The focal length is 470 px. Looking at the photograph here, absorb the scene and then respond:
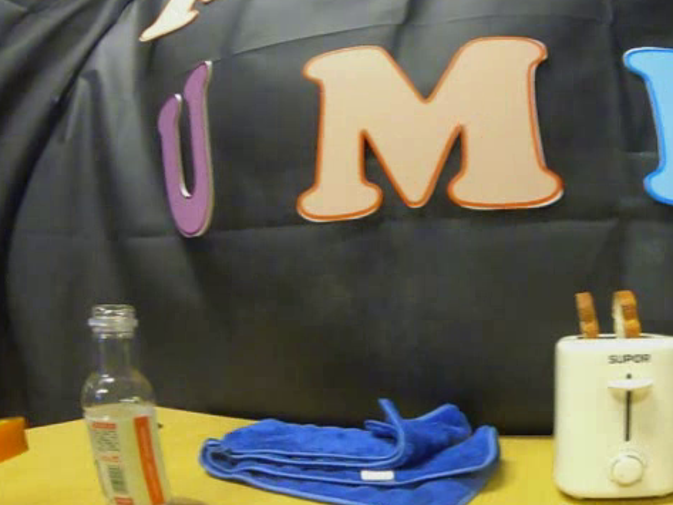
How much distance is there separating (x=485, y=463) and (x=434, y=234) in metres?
0.364

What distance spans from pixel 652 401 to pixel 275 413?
61.2 centimetres

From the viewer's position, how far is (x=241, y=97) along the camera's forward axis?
0.801 metres

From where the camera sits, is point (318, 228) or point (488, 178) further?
point (318, 228)

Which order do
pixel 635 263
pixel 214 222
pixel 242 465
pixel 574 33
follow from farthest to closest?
pixel 214 222 > pixel 574 33 > pixel 635 263 > pixel 242 465

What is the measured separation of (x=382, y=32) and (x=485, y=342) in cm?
61.0

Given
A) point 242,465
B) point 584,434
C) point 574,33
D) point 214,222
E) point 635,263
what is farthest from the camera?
point 214,222

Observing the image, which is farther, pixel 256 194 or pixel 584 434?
pixel 256 194

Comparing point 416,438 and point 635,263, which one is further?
point 635,263

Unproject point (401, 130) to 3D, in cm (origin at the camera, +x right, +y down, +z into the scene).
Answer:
(8.7, -20.9, 66.1)

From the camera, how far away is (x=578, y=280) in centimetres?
55.1

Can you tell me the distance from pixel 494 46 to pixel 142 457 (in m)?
0.744

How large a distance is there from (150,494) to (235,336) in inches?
18.73

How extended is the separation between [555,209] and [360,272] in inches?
11.82

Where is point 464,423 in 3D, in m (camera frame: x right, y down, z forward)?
(0.174, 0.277, 0.588)

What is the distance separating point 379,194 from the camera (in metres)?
0.668

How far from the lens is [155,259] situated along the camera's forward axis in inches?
33.53

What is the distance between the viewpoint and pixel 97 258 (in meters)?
0.937

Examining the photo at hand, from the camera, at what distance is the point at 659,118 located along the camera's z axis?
52.1 centimetres

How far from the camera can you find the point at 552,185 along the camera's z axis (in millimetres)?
575

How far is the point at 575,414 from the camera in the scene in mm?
334

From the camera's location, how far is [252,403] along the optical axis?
0.761 metres

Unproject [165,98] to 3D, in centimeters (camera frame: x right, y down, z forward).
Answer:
(-39.4, -37.9, 90.2)
